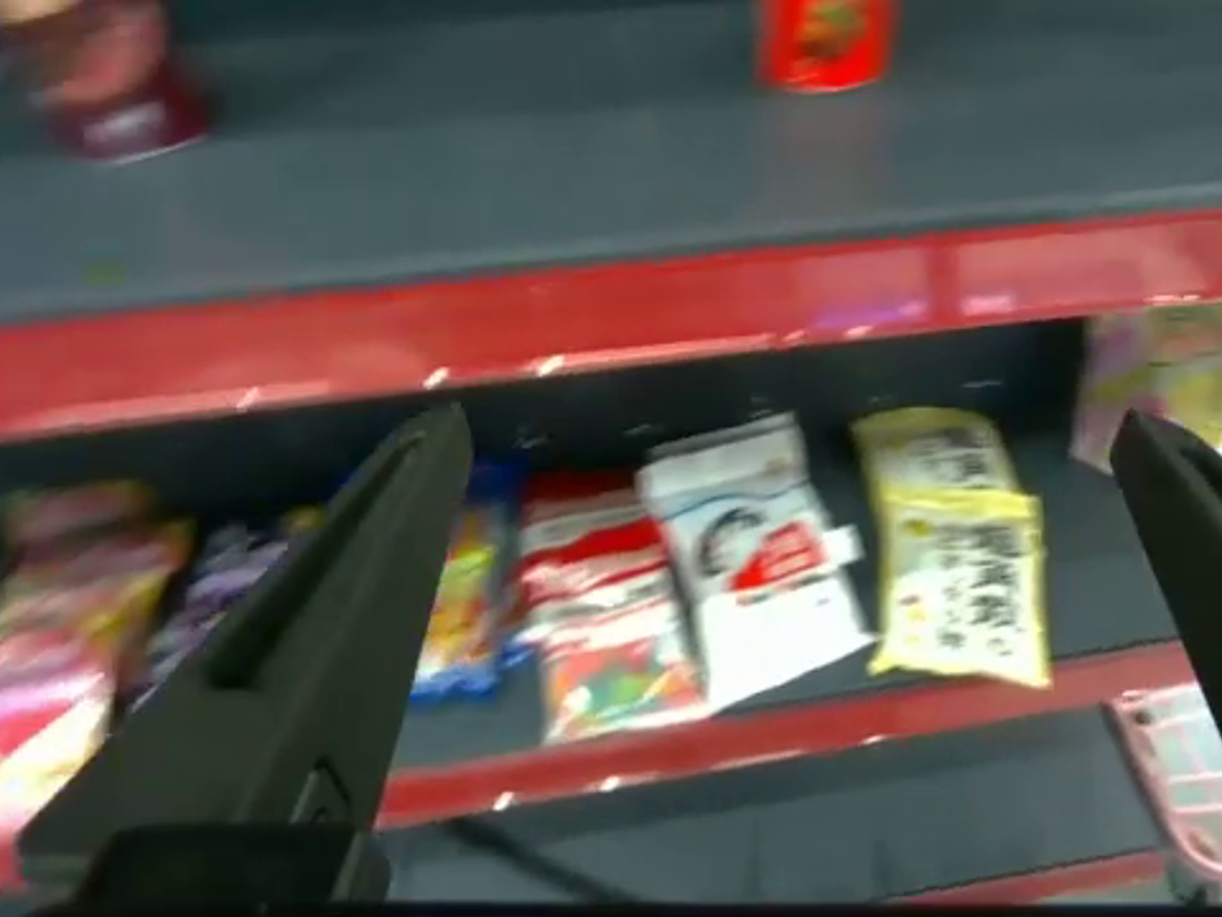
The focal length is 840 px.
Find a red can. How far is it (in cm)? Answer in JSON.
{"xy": [813, 54], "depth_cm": 42.3}
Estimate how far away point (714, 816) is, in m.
0.942
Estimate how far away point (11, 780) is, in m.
0.585
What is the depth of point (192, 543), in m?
0.727
